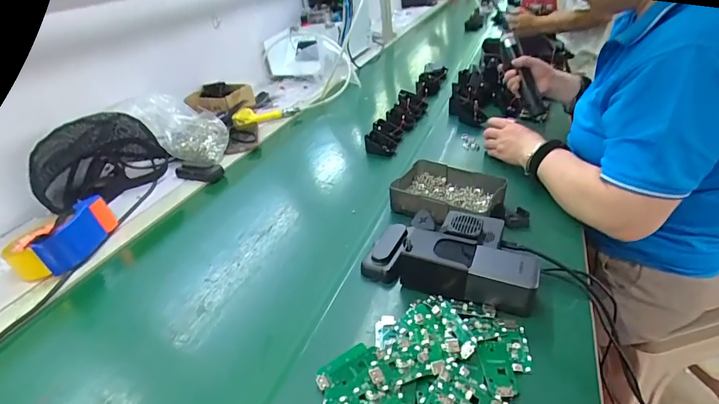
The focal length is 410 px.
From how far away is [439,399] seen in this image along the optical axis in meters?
0.38

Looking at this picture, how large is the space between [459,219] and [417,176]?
0.20 m

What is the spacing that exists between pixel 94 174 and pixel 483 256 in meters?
0.86

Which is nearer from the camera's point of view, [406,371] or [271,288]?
[406,371]

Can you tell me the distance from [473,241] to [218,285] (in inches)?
13.92

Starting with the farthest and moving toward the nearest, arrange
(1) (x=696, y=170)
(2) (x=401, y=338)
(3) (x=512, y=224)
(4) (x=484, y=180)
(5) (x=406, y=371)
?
(4) (x=484, y=180) > (3) (x=512, y=224) > (1) (x=696, y=170) > (2) (x=401, y=338) > (5) (x=406, y=371)

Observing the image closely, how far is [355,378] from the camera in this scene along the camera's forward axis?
408 mm

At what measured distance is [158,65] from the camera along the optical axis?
55.68 inches

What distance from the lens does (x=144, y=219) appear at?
0.74 meters

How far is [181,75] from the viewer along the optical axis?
143.2cm

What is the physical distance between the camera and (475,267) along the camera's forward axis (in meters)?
0.47

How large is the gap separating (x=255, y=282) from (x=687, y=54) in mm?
619

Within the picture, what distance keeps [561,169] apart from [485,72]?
0.55 meters

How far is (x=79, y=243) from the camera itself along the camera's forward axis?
656 mm

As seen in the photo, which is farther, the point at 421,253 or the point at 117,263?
the point at 117,263

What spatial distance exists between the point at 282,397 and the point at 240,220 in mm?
359

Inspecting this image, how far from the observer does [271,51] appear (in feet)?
4.74

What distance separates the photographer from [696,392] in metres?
1.06

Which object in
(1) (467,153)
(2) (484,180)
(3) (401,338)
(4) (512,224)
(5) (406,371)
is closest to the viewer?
(5) (406,371)

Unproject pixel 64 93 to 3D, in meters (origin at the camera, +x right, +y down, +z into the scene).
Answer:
(-1.028, -0.377, 1.419)

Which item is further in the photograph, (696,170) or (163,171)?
(163,171)

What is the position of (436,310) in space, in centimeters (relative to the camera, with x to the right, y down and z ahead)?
(8.7, 12.1, 45.8)

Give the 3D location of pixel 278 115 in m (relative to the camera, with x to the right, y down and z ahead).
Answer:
(-0.222, -0.236, 1.114)
